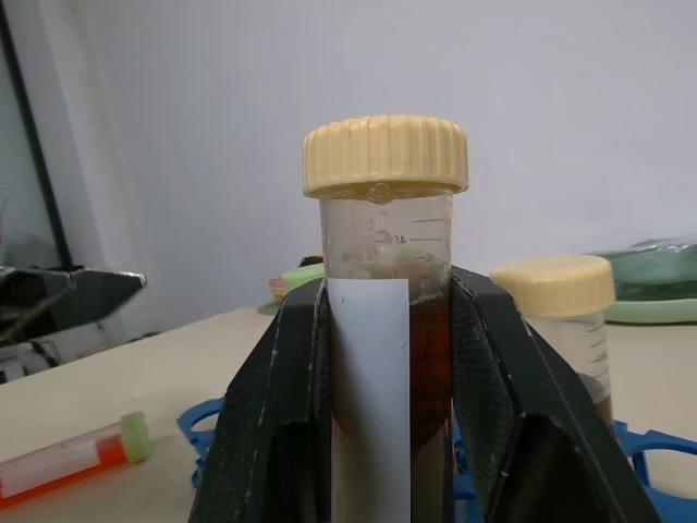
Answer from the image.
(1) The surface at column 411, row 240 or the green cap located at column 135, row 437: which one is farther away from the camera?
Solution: the green cap located at column 135, row 437
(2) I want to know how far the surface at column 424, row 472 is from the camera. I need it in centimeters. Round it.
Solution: 8 centimeters
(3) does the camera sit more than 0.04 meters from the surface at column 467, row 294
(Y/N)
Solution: Y
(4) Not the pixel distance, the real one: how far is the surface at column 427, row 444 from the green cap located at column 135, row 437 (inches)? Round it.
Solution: 11 inches
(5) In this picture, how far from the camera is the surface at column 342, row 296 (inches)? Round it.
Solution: 3 inches
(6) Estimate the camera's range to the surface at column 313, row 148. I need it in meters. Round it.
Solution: 0.08 meters
